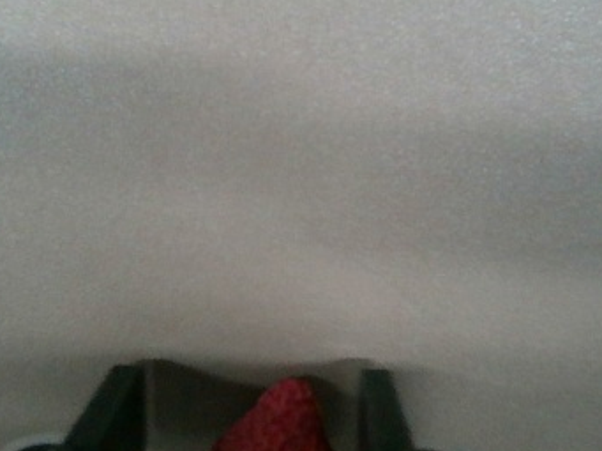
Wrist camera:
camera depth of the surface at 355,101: 14.3 cm.
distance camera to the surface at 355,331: 15.4 cm.
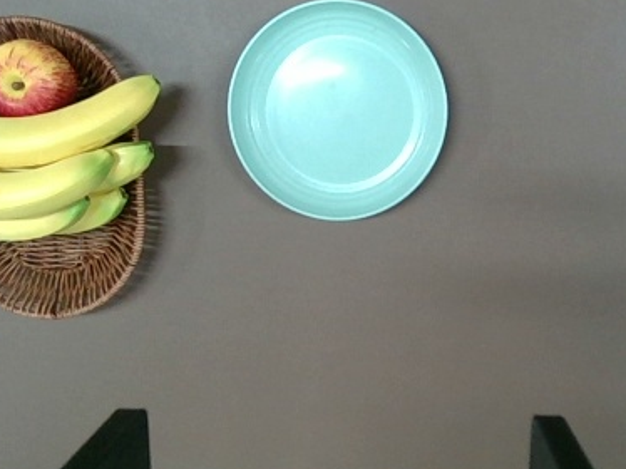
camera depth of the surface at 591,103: 57.2 cm.
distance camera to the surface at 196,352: 67.5 cm.
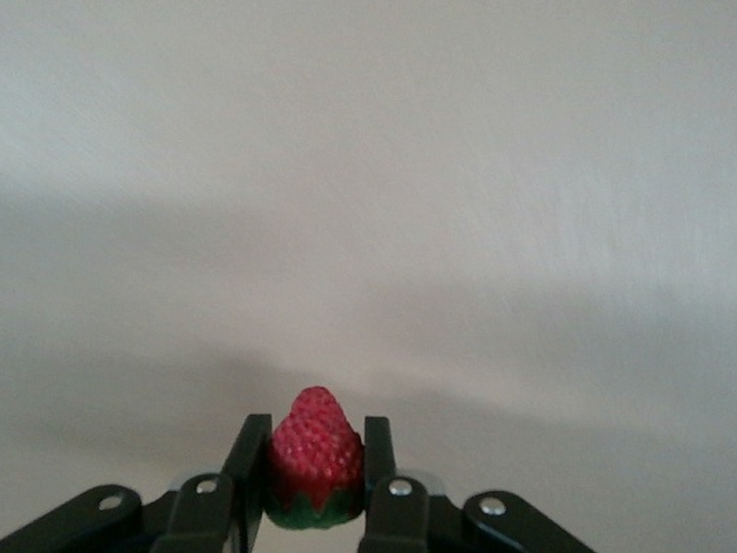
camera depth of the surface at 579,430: 21.9 cm.
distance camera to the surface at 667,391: 21.9 cm.
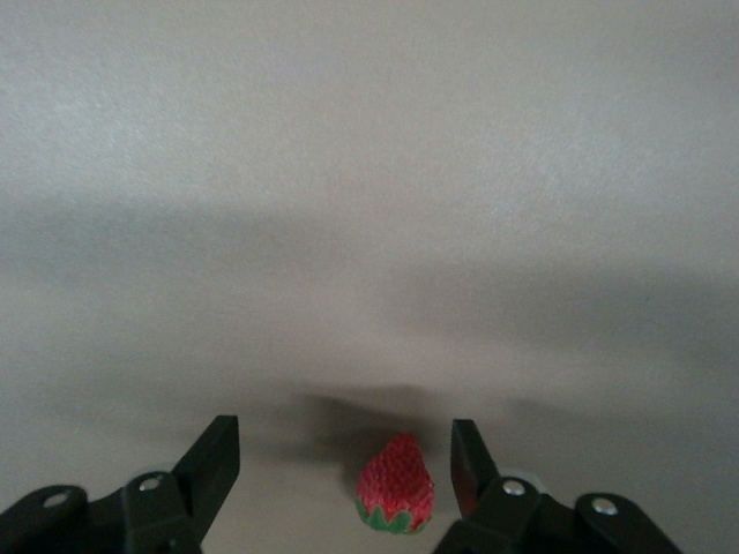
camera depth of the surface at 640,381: 18.0 cm.
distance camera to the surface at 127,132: 16.8 cm.
